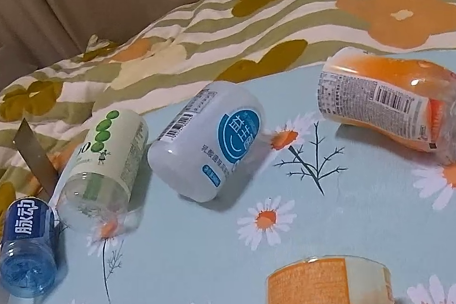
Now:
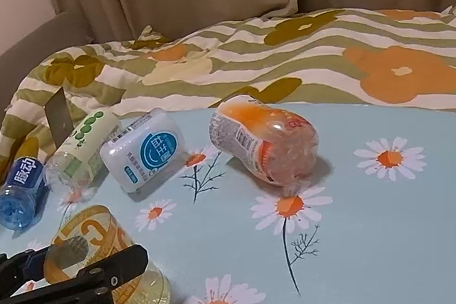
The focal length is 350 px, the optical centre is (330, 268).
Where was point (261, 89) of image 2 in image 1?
[257, 60]
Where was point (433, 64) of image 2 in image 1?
[430, 3]
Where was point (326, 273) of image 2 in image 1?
out of view
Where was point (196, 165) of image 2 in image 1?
[291, 145]
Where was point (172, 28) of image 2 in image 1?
[120, 30]
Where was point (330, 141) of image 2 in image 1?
hidden
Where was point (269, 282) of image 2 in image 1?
out of view
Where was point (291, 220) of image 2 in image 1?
out of view
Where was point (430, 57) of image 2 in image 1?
out of view
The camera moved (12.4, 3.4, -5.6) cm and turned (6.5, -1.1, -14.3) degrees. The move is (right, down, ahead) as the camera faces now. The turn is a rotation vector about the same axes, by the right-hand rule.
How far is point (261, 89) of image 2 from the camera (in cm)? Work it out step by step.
Match in image 1: (257, 60)
Lens distortion: too large to triangulate
Depth by eye ≈ 70.5 cm
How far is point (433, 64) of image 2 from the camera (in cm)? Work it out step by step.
Match in image 1: (430, 3)
Lens distortion: too large to triangulate
Depth by eye ≈ 70.8 cm
